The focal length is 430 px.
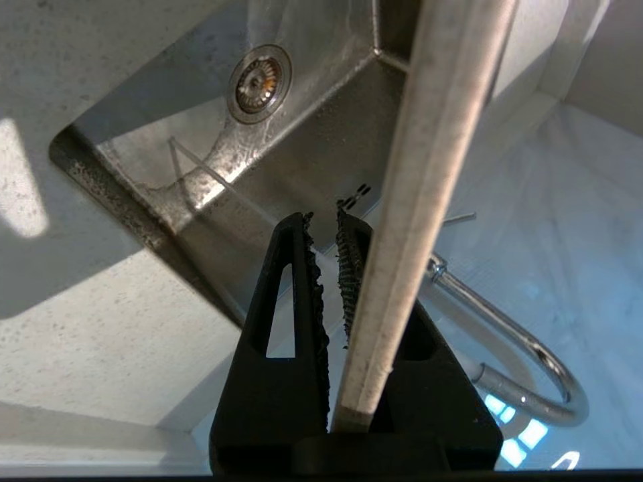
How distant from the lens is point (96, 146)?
0.467m

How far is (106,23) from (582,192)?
0.728m

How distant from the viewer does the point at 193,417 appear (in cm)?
58.5

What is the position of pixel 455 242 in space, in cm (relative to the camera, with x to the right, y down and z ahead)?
(20.6, 0.3, 69.7)

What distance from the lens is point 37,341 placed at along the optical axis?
0.957 feet

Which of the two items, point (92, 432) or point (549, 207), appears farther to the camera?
point (549, 207)

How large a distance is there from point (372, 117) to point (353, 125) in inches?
1.30

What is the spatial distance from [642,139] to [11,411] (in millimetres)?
927

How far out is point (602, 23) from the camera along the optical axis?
0.679 metres

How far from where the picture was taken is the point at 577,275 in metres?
0.657

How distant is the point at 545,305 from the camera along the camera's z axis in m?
0.642

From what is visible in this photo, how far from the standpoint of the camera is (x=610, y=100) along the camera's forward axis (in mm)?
745

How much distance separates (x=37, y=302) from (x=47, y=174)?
0.099 m

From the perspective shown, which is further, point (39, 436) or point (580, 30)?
point (580, 30)

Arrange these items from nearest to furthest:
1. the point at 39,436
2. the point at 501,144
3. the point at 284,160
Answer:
1. the point at 39,436
2. the point at 284,160
3. the point at 501,144

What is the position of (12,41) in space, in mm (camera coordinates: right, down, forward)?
(-136, -88, 177)

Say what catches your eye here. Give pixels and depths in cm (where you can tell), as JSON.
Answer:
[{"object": "cutting board", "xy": [423, 188]}, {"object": "faucet", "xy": [524, 347], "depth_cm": 55.8}]

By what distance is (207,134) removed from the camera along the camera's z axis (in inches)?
23.00
